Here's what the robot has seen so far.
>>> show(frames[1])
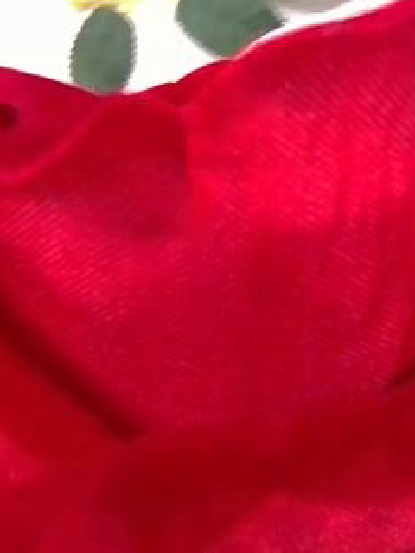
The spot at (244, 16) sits 316 mm from the camera.
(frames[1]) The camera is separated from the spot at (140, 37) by 318 mm.
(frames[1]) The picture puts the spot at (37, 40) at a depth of 320 mm.
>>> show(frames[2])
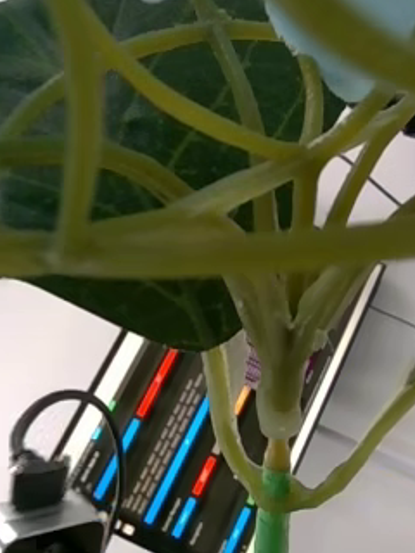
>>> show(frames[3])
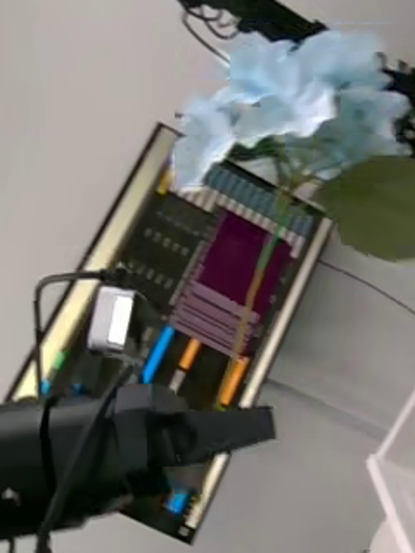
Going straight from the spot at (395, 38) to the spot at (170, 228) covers 929 mm.
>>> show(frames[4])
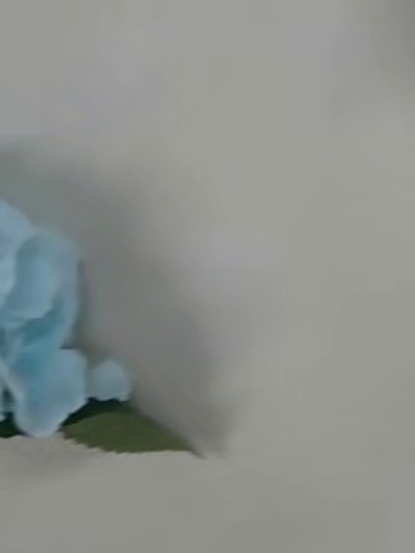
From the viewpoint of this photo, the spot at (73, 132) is 276 mm away.
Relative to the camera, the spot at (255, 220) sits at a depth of 256 mm.
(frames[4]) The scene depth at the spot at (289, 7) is 245 mm.
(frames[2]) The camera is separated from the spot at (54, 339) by 2265 mm.
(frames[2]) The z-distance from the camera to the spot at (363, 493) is 2278 mm.
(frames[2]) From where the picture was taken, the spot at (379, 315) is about 2193 mm away.
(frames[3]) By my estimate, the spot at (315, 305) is 2258 mm from the camera.
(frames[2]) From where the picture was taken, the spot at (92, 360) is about 2250 mm away.
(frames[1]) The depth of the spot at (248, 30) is 316 mm.
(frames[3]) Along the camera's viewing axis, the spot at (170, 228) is 2032 mm out.
